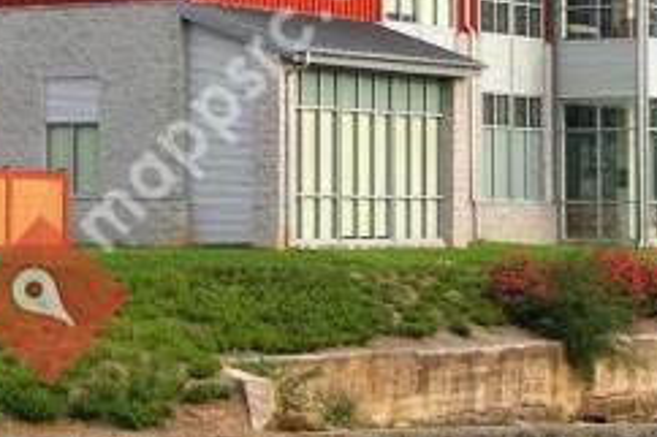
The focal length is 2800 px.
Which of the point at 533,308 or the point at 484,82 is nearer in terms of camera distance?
the point at 533,308

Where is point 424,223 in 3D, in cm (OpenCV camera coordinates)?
(175, 10, 5102)

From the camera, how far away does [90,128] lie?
4791 cm

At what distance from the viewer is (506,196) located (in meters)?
56.4

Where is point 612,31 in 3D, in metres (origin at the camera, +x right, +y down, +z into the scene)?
(5.93, -3.92, 58.74)

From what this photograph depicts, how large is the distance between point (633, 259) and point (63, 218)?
10.2 meters

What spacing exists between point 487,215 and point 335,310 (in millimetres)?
15042

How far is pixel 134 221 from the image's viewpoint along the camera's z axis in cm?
4687

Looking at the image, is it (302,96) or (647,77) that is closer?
(302,96)

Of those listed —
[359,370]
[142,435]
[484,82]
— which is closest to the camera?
[142,435]

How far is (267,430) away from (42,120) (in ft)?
48.3

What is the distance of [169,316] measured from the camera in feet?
126

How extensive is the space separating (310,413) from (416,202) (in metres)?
15.3

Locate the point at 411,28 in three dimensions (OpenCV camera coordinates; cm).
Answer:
(158, -362, 5343)

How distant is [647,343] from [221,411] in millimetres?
11754

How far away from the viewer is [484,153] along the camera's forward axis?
183ft

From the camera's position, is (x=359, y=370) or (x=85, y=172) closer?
(x=359, y=370)

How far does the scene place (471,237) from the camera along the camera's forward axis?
5433 cm

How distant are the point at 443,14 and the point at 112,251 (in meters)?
12.7

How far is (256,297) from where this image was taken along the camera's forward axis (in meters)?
40.4

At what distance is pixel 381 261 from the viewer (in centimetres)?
4449

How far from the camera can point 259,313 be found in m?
39.6

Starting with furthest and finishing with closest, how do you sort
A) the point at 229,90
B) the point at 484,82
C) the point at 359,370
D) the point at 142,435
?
the point at 484,82
the point at 229,90
the point at 359,370
the point at 142,435
